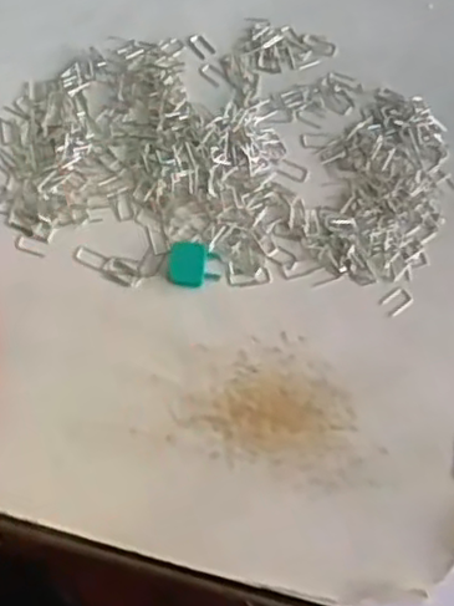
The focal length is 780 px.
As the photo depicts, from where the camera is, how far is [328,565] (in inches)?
14.51

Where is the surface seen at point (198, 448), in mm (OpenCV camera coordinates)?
(-14, 65, 376)

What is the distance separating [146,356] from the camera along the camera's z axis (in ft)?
1.254

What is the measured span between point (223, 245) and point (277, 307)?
41 mm

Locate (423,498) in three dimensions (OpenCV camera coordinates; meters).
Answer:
(0.086, 0.084, 0.385)

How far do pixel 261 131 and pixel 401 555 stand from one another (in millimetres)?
212

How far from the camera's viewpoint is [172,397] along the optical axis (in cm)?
38.0

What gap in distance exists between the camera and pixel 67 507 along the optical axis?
14.00 inches

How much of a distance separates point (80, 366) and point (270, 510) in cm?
10.6

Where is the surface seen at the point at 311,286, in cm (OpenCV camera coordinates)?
(4.2, -0.9, 40.6)

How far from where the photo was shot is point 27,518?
0.350 metres

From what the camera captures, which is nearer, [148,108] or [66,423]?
[66,423]

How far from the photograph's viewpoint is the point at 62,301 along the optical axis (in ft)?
1.250

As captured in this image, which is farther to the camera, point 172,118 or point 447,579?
point 172,118

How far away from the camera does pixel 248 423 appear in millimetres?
382

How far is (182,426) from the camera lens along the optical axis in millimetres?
377

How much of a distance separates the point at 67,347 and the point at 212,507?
9.6cm

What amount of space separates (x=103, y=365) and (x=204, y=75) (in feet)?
0.563

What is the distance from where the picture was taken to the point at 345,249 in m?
0.412

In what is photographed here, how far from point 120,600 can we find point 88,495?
18.3 cm
